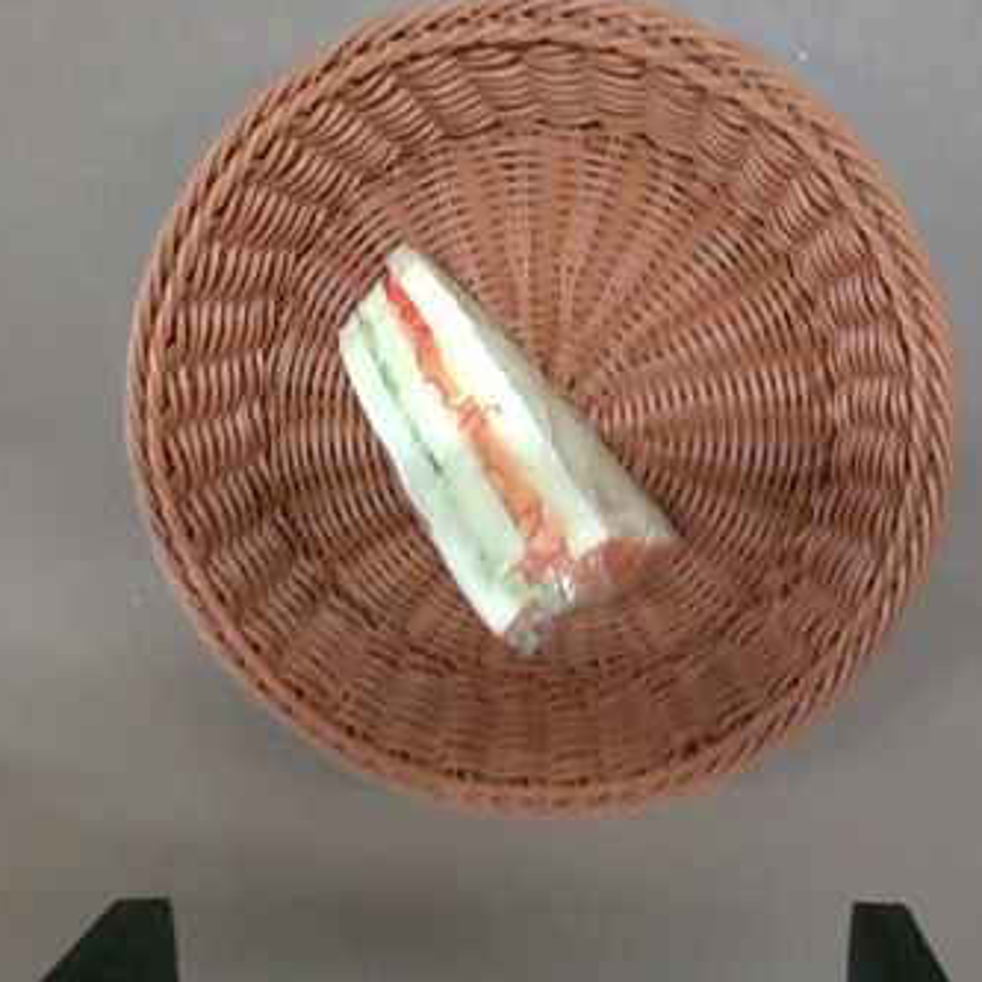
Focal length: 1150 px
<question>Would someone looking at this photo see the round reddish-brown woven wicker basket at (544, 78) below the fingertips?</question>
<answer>No</answer>
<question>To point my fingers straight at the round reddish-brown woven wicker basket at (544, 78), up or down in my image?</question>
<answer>Up</answer>
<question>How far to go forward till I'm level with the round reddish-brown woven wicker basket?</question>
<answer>25.6 cm</answer>
